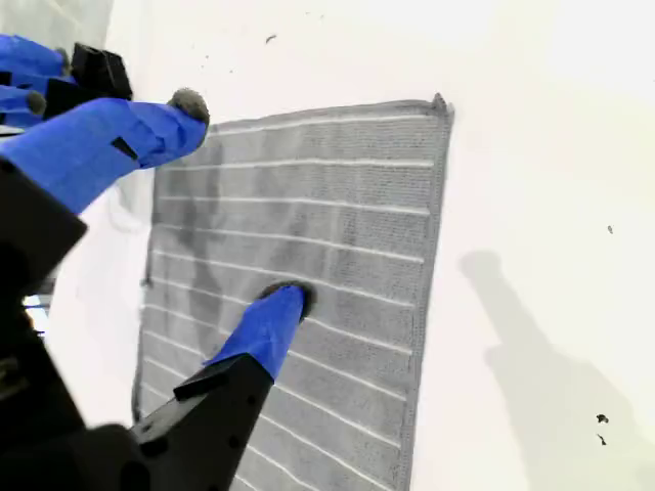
Which sits in front relative to the camera, the towel at (338, 226) or the surface at (569, 442)?
Answer:
The surface at (569, 442)
What's the spatial distance between the towel at (338, 226) and the surface at (582, 144)?
Answer:
133 mm
When you look at this photo, can you tell me which of the two, the surface at (419, 174) or the surface at (582, 144), is positioned farther away from the camera that took it?
Answer:
The surface at (419, 174)
What is the depth value of the surface at (605, 158)?
Answer:
180 mm
Please compare the surface at (332, 213) and the surface at (604, 236) and say which is nearer to the camera.
Answer:
The surface at (604, 236)
